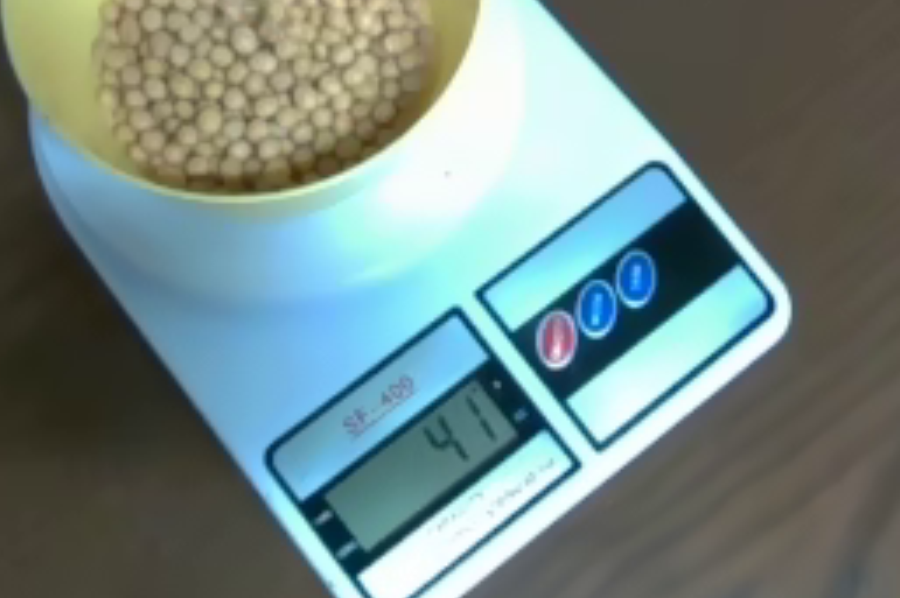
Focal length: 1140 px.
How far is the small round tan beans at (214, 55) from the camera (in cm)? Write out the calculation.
Physical size ≈ 9.2 cm
Opposite edges: (93, 63), (432, 43)
Size in pixels = √((432 - 93)² + (63 - 43)²) = 340 px
Depth = focal length · physical size / size in pixels = 1140 · 9.2 / 340 = 30.8 cm
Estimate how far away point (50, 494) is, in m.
0.32
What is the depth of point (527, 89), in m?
0.34
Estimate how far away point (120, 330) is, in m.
0.34
